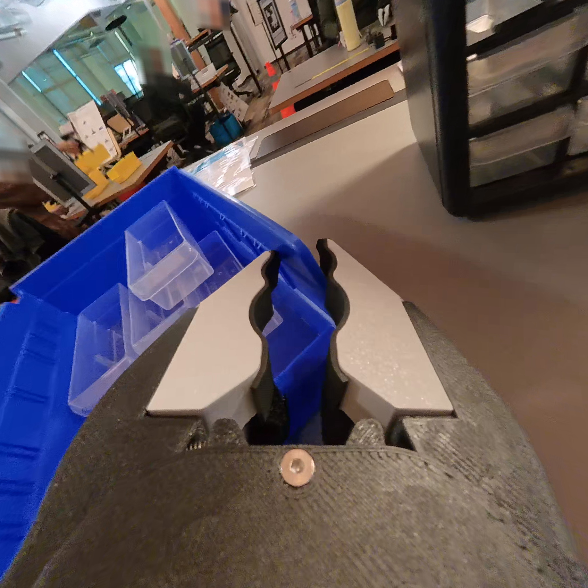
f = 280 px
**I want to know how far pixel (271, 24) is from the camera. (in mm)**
Around 2006 mm.

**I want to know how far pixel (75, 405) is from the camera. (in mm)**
Around 217 mm.

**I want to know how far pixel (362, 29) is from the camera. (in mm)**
Around 1646 mm.

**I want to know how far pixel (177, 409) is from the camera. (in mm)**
Around 66 mm.

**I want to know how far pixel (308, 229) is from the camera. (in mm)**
Around 302 mm.

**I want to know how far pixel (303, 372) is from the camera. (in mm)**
Around 144 mm.

